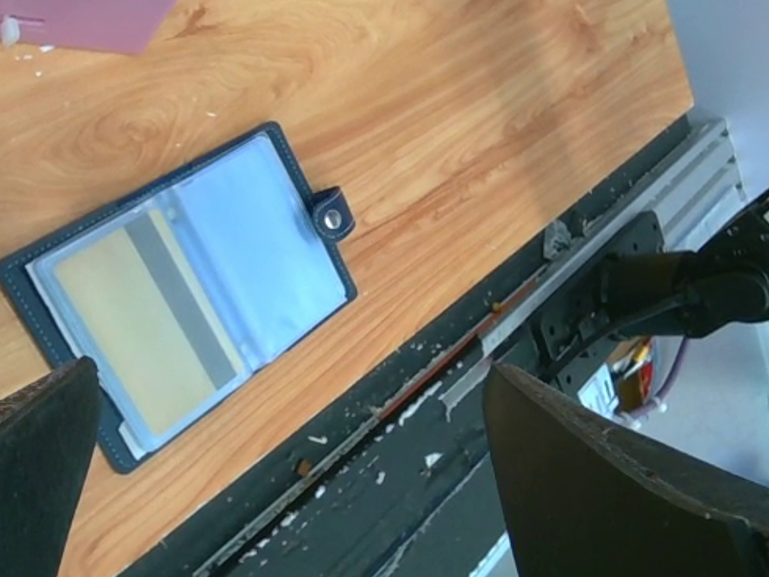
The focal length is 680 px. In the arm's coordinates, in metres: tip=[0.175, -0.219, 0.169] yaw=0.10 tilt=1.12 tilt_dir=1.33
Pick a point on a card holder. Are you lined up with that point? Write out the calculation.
Card holder: at (176, 289)
Spot straight below the gripper: (66, 373)
Gap right in the image: about 0.043 m
Gap up in the image: about 0.038 m
Image right, in the arm's axes = (cos(yaw), sin(yaw)) = (cos(0.10), sin(0.10)) = (0.995, 0.100)
Image up, in the arm's axes = (-sin(yaw), cos(yaw)) = (-0.100, 0.995)
Move = gap right * image right + gap up * image up = 0.043 * (0.995, 0.100) + 0.038 * (-0.100, 0.995) = (0.039, 0.042) m
Target = tip + move = (0.175, -0.219) + (0.039, 0.042) = (0.214, -0.177) m
Distance to move = sqrt(0.039^2 + 0.042^2) = 0.057 m
Lined up (within 0.02 m)? 0.057 >= 0.02, so no
